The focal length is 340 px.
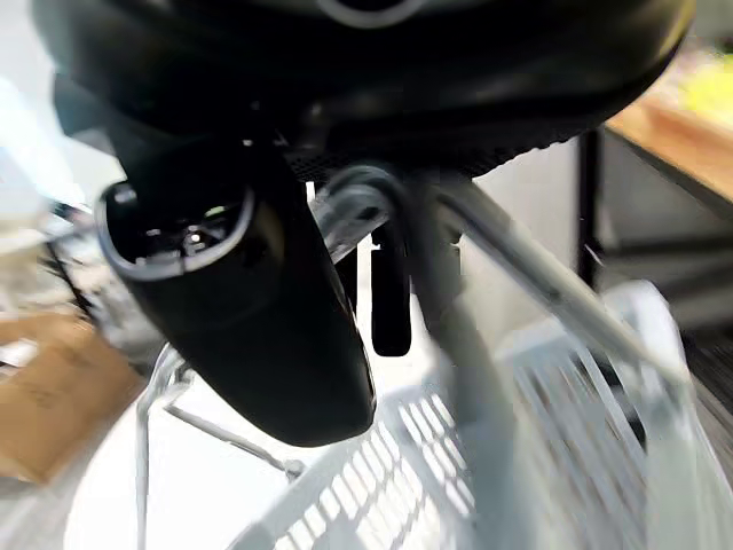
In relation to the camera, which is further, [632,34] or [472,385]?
[472,385]

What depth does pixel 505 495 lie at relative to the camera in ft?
0.566

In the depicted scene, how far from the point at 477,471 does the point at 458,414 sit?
0.037 m

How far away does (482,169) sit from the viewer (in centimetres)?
7.1

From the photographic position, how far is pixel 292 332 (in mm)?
65

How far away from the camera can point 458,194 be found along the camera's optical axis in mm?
71

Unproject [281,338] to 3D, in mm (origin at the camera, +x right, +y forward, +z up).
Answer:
(-16, 65, -10)

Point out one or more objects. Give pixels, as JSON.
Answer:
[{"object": "handle bar", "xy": [458, 298]}]

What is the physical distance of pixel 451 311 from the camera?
91 mm

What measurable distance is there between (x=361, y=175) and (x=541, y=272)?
0.050m

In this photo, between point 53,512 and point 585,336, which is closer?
point 585,336

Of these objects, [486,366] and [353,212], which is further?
[486,366]

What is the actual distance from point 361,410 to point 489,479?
4.54 inches

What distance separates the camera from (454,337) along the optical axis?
9.8 cm

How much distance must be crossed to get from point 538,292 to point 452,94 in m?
0.058

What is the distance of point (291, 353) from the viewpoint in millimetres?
68

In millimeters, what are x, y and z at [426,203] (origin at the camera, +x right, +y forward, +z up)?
(12, 70, 17)

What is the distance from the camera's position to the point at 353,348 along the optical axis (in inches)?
3.09
